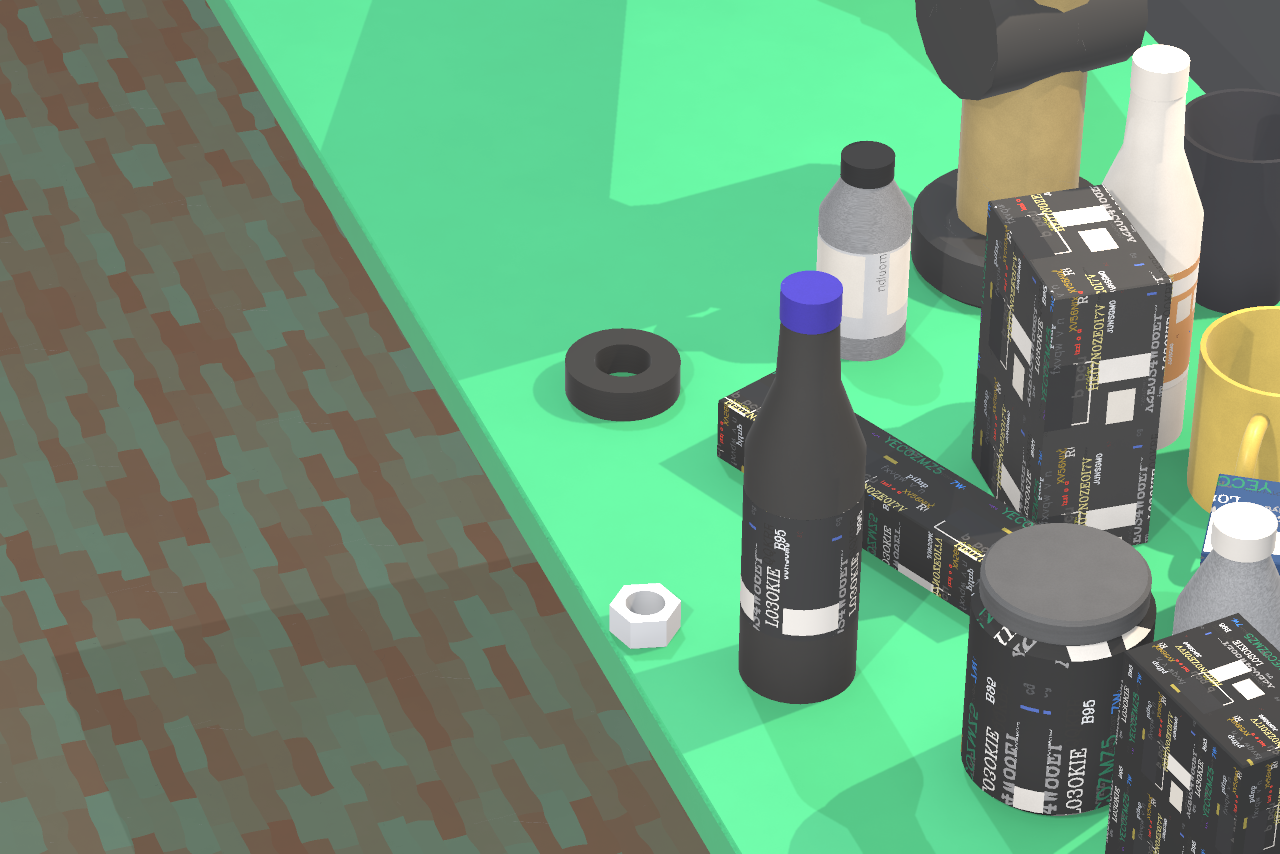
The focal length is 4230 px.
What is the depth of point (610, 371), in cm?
237.1
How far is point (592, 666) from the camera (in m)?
3.492
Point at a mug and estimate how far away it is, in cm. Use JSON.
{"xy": [1236, 402], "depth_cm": 221.8}
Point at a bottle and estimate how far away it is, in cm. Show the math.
Location: (867, 251)
Edges: (858, 360), (868, 141)
Span in pixels = sqrt((868 - 858)^2 + (360 - 141)^2) = 219 px
Actual span ≈ 12.7 cm
Distance from the camera = focal length * actual span / span in pixels = 4230 * 12.7 / 219 = 245.3 cm
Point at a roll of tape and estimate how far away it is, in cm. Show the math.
Location: (620, 391)
Edges: (565, 375), (680, 375)
Span in pixels = 680 - 565 = 115 px
Actual span ≈ 6.4 cm
Distance from the camera = focal length * actual span / span in pixels = 4230 * 6.4 / 115 = 235.4 cm
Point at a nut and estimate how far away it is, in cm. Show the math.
Location: (645, 615)
Edges: (609, 616), (680, 616)
Span in pixels = 680 - 609 = 71 px
Actual span ≈ 3.6 cm
Distance from the camera = focal length * actual span / span in pixels = 4230 * 3.6 / 71 = 214.5 cm
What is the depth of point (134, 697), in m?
3.453
